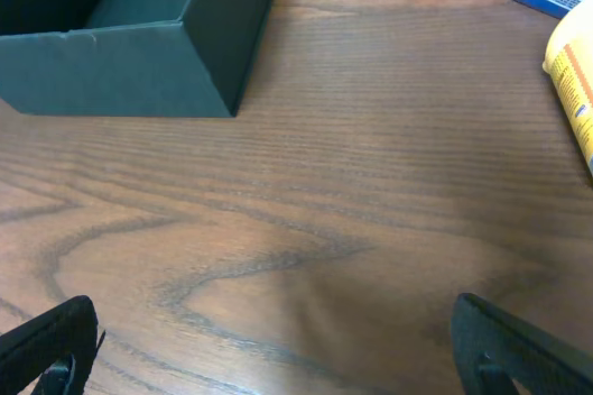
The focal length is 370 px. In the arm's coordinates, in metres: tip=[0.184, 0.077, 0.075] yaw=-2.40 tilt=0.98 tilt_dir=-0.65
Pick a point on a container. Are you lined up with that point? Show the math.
Container: at (586, 64)
Where the gripper would land, going straight down: (316, 359)
Gap right in the picture: about 0.134 m
Gap up in the picture: about 0.114 m
Picture right, in the arm's axes = (cos(yaw), sin(yaw)) = (cos(-2.40), sin(-2.40)) = (-0.737, -0.675)
Picture up, in the arm's axes = (-sin(yaw), cos(yaw)) = (0.675, -0.737)
Move = gap right * picture right + gap up * picture up = 0.134 * (-0.737, -0.675) + 0.114 * (0.675, -0.737) = (-0.022, -0.174) m
Target = tip + move = (0.184, 0.077) + (-0.022, -0.174) = (0.162, -0.097) m
Length of the move = sqrt((-0.022)^2 + (-0.174)^2) = 0.175 m
Lined up (within 0.02 m)? 0.175 >= 0.02, so no
